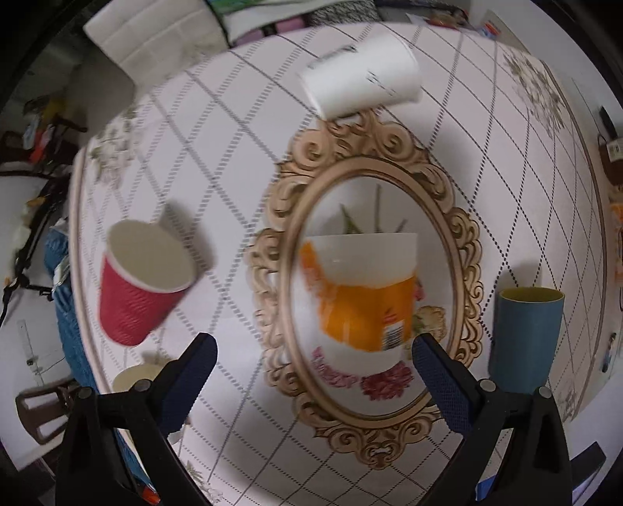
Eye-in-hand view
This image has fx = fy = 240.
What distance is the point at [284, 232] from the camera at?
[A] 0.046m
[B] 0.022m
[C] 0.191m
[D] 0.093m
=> C
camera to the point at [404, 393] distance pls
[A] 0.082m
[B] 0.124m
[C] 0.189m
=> C
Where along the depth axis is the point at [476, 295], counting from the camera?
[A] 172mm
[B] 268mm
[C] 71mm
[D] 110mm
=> A
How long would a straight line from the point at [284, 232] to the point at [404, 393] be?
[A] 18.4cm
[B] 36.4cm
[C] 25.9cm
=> A
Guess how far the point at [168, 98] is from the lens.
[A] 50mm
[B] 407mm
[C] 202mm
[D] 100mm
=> C
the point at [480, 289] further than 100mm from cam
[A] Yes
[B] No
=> A
